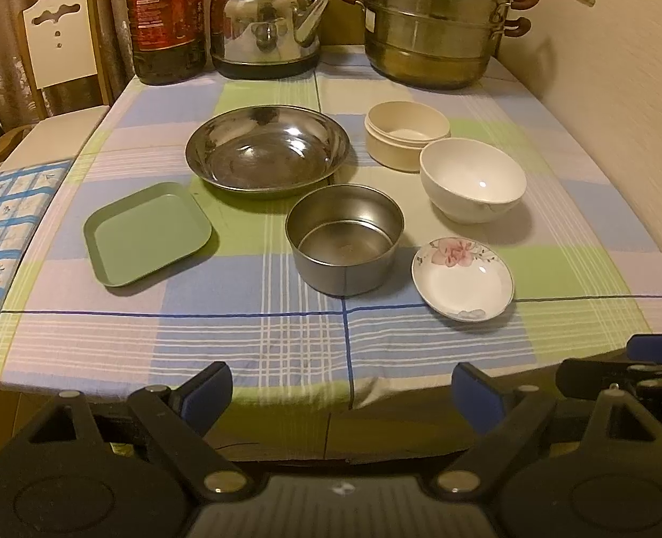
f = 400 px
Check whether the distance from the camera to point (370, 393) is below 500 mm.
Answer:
Yes
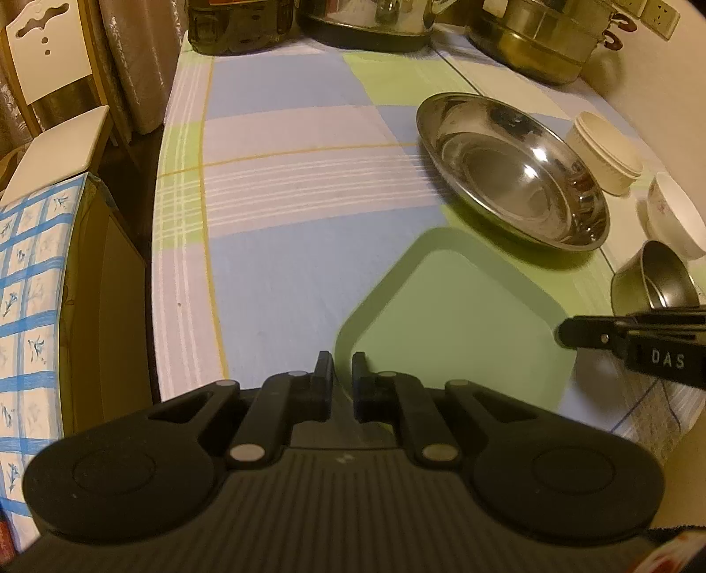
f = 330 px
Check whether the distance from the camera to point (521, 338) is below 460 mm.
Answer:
Yes
